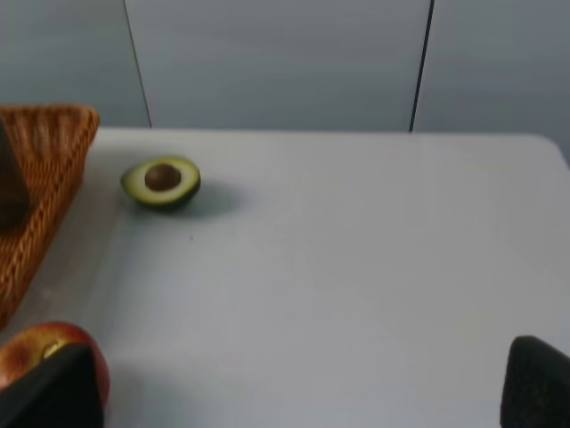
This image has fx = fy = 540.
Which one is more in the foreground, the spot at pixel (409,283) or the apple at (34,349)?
the apple at (34,349)
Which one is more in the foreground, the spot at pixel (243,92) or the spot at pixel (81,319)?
the spot at pixel (81,319)
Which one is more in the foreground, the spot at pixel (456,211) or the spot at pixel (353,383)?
the spot at pixel (353,383)
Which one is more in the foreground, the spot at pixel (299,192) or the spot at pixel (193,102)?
the spot at pixel (299,192)
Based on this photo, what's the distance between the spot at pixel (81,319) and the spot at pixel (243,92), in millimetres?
447 millimetres
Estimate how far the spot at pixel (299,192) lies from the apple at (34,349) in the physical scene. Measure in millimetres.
325 millimetres
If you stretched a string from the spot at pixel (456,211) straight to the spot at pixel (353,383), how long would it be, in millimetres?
245 millimetres
